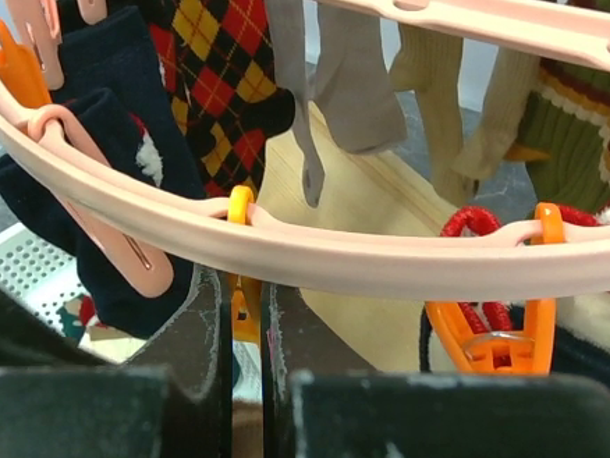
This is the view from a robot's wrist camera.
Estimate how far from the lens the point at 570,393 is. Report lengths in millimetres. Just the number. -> 36
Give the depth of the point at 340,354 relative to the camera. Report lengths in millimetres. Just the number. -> 85
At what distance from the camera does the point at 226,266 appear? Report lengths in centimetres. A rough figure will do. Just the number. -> 12
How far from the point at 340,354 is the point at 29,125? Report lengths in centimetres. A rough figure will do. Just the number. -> 11
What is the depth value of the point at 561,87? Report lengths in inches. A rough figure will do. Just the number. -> 15
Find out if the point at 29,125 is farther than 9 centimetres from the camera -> Yep
